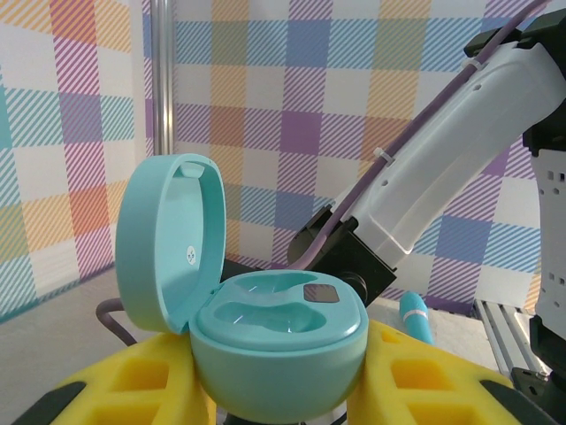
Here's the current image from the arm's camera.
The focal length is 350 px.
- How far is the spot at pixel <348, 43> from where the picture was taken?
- 26.4 in from the camera.
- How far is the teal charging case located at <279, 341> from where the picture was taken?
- 2.6 in from the camera.
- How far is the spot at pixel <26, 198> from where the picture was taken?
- 22.2 in from the camera.
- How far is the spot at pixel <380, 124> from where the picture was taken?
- 27.0 in from the camera.
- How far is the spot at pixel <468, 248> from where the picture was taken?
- 26.8 in from the camera.
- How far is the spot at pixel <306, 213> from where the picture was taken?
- 30.8 in from the camera.
